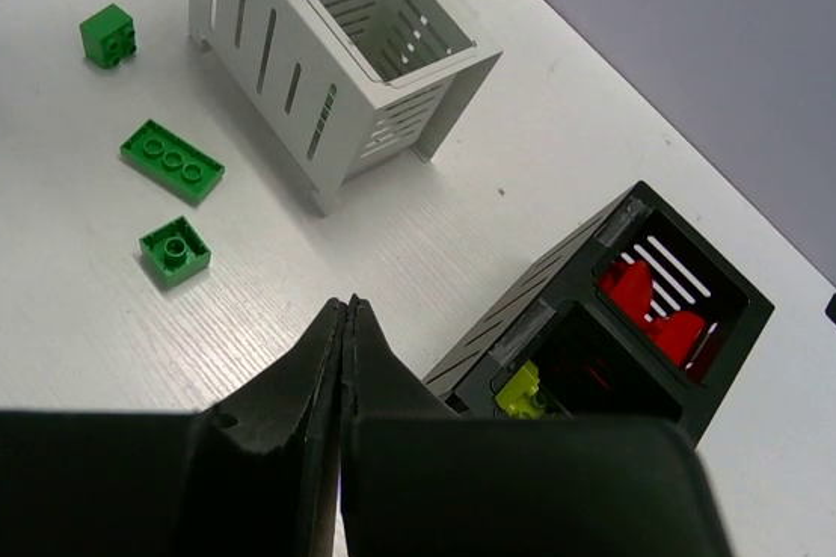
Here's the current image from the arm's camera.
1. Is the square green brick seen at (177, 252) small enough across to fit a 0.02 m opening?
No
2. Pick the nearer of the square green brick seen at (177, 252) and the black box.
black box
3. Which one's nearer, the white container or the small green block seen at (156, 151)?
white container
